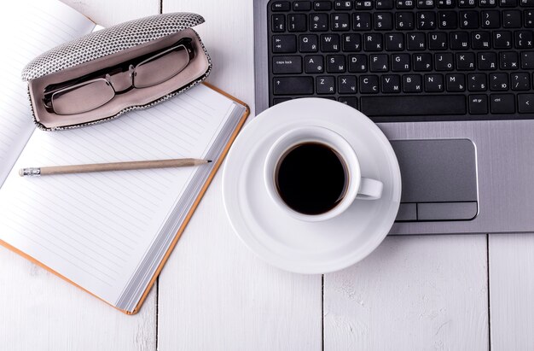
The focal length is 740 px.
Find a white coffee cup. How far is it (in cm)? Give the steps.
Pixel: (346, 155)
Edge pixels: (269, 149), (381, 194)
Apparent span = sqrt((381 - 269)^2 + (194 - 149)^2) = 121 px
Actual span ≈ 10.0 cm
Depth = focal length * actual span / apparent span = 740 * 10.0 / 121 = 61.2 cm
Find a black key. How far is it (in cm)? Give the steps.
Pixel: (413, 105)
Edge pixels: (361, 106), (465, 104)
Apparent span = sqrt((465 - 361)^2 + (106 - 104)^2) = 104 px
Actual span ≈ 9.2 cm
Depth = focal length * actual span / apparent span = 740 * 9.2 / 104 = 65.5 cm
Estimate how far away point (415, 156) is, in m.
0.66
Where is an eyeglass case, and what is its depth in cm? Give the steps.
Pixel: (111, 55)
Edge pixels: (29, 95), (200, 38)
Apparent span = sqrt((200 - 29)^2 + (95 - 38)^2) = 180 px
Actual span ≈ 15.9 cm
Depth = focal length * actual span / apparent span = 740 * 15.9 / 180 = 65.4 cm
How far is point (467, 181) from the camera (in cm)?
66.0
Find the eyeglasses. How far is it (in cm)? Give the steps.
Pixel: (118, 80)
Edge pixels: (46, 106), (193, 51)
Apparent span = sqrt((193 - 46)^2 + (106 - 51)^2) = 157 px
Actual span ≈ 14.1 cm
Depth = focal length * actual span / apparent span = 740 * 14.1 / 157 = 66.5 cm
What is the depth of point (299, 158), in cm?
62.7
